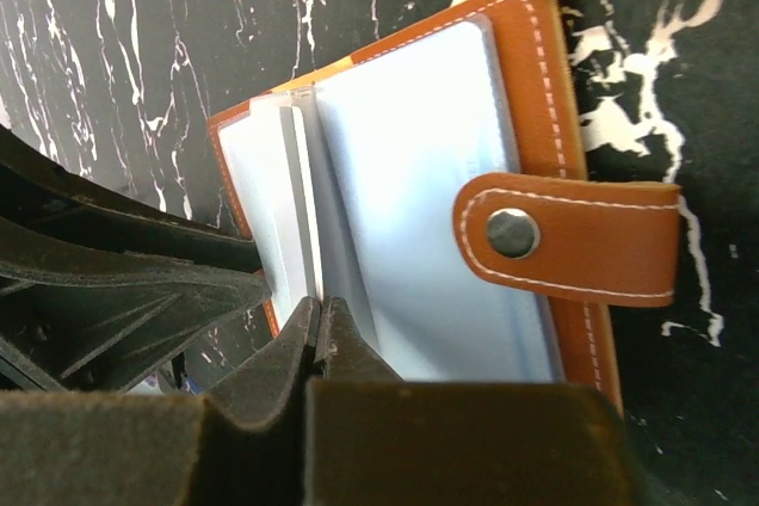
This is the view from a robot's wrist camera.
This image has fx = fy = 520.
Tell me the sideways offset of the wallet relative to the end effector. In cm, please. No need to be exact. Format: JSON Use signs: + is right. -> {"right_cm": 4}
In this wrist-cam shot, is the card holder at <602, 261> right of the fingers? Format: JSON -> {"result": true}
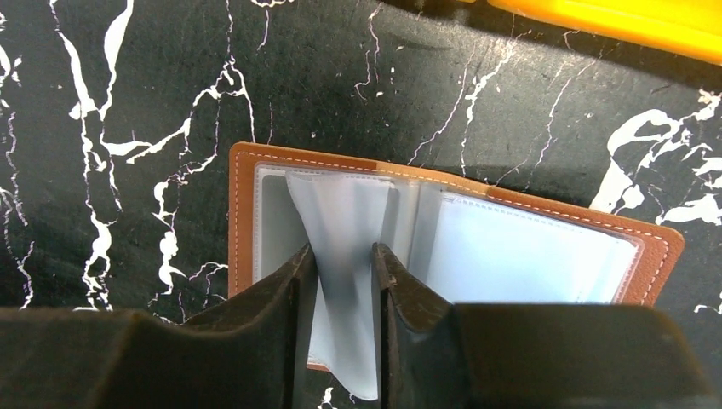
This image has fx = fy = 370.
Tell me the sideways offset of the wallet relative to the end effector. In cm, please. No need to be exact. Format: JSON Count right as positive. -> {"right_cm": 6}
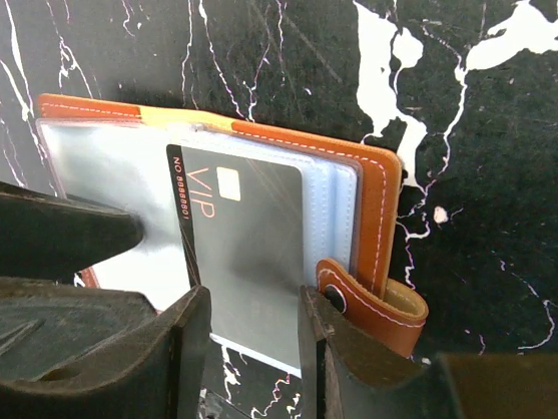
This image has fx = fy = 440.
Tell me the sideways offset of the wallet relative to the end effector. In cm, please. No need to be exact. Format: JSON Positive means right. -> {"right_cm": 4}
